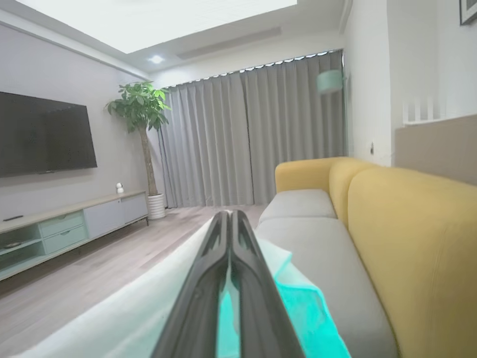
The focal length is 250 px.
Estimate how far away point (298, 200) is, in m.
2.317
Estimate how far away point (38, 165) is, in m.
2.295
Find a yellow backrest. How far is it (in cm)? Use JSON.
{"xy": [448, 236], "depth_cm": 50.5}
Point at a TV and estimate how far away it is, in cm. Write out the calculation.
Location: (27, 137)
Edges: (20, 95), (29, 173)
Span in pixels = √((29 − 20)² + (173 − 95)²) = 79 px
Actual span ≈ 72.4 cm
Depth = focal length × actual span / span in pixels = 250 × 72.4 / 79 = 229.1 cm
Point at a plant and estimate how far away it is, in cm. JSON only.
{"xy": [139, 106], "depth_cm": 342.1}
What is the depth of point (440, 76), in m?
1.456
